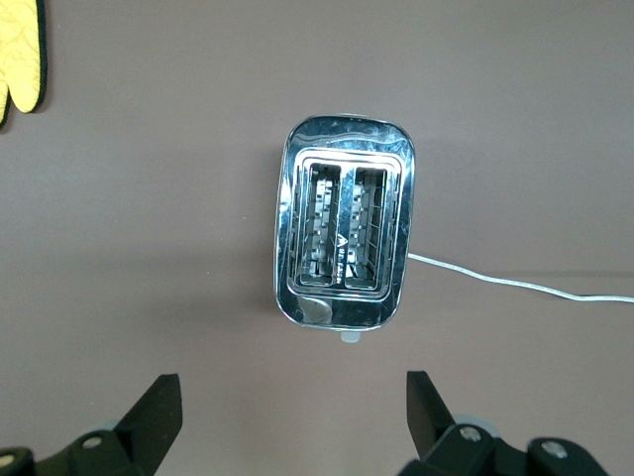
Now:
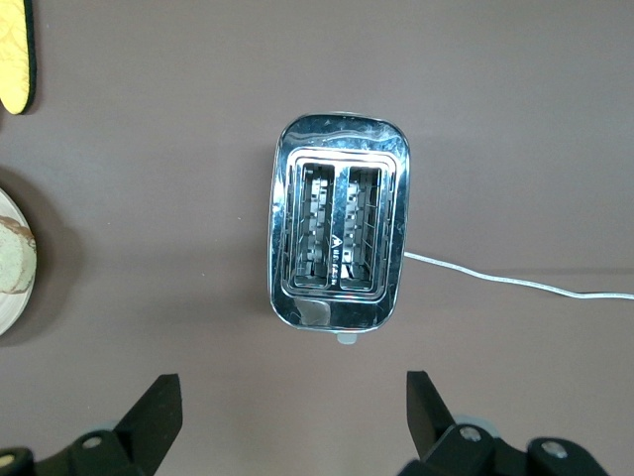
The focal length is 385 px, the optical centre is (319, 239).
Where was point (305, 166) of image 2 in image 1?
[312, 166]
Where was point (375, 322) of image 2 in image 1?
[379, 321]
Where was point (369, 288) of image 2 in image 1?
[374, 287]
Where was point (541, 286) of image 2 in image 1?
[542, 288]
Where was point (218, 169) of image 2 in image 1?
[224, 168]
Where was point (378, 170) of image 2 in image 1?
[384, 171]
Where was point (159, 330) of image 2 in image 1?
[164, 328]
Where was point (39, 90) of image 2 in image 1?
[49, 89]
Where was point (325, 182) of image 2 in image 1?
[330, 183]
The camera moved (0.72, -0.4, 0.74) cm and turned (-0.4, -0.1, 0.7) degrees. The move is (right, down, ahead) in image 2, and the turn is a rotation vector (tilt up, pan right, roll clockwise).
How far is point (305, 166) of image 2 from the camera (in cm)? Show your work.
Same point in image 1: (312, 166)
Lens distortion: small
Without the rotation = (312, 166) rotated by (0.4, 0.1, -0.7) degrees = (312, 163)
Disparity in x = 312 − 305 = 7 px, too small to triangulate
Depth by eye ≈ 43.8 cm
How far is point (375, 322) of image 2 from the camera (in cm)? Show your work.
Same point in image 1: (379, 321)
Lens distortion: small
Without the rotation = (379, 321) rotated by (0.4, 0.1, -0.7) degrees = (381, 317)
Disparity in x = 381 − 375 = 6 px, too small to triangulate
Depth by eye ≈ 44.8 cm
